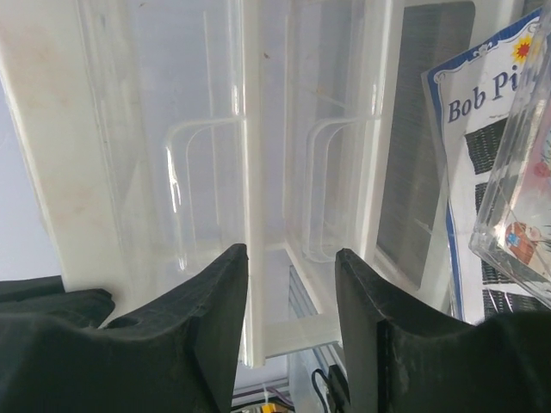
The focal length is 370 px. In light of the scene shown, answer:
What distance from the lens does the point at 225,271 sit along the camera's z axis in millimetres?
112

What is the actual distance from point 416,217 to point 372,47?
148mm

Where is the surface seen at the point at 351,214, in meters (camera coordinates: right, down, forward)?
(0.041, 0.004, 0.200)

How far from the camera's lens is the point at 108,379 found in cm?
4.7

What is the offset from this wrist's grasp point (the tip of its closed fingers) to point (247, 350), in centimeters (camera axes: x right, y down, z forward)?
(-2.1, 5.9, 5.5)

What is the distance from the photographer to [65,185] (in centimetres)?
15.3

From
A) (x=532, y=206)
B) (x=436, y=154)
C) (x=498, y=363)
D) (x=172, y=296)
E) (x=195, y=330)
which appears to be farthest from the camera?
(x=436, y=154)

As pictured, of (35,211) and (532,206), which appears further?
(35,211)

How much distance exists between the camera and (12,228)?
532 millimetres

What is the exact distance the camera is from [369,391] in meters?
0.079

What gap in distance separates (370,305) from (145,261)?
0.499 ft

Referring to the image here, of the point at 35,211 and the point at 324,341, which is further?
the point at 35,211

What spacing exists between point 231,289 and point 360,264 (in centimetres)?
4.1

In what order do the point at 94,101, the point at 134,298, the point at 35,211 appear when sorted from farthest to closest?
the point at 35,211, the point at 134,298, the point at 94,101

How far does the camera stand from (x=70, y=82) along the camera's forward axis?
13.9 cm

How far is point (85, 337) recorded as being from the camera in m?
0.042

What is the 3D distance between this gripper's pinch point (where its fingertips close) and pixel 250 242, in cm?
3.2

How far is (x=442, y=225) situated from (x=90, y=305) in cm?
21.1

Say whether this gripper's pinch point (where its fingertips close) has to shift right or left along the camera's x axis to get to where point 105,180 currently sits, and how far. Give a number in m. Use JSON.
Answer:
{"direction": "left", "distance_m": 0.076}

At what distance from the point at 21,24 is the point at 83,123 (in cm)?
3.6

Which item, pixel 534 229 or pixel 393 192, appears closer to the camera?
pixel 534 229

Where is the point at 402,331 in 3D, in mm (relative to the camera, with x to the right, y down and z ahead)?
(22, 22, 63)

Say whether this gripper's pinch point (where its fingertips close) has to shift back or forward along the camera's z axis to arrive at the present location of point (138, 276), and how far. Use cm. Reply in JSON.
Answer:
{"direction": "forward", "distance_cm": 4.4}

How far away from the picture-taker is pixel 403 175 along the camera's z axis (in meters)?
0.286

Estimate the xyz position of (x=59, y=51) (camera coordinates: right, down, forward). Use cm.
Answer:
(-7.5, -5.4, 13.5)

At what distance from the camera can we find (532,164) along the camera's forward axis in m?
0.166

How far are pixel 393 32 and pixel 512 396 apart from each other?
0.159 meters
